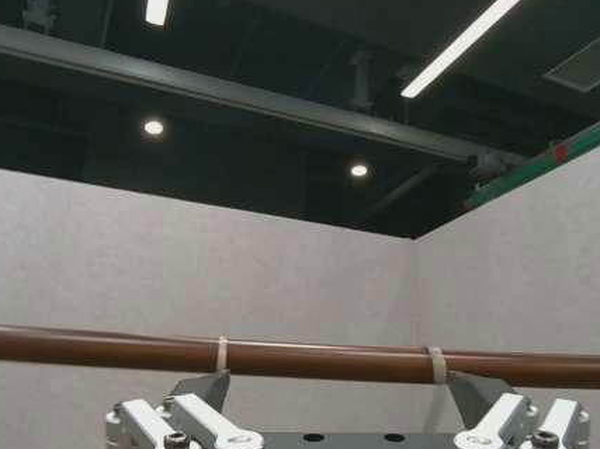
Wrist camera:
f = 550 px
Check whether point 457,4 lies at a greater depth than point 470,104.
nope
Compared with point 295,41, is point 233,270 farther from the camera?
nope
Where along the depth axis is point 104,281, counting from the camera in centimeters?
208
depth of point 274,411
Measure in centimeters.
201
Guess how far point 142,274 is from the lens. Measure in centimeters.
214
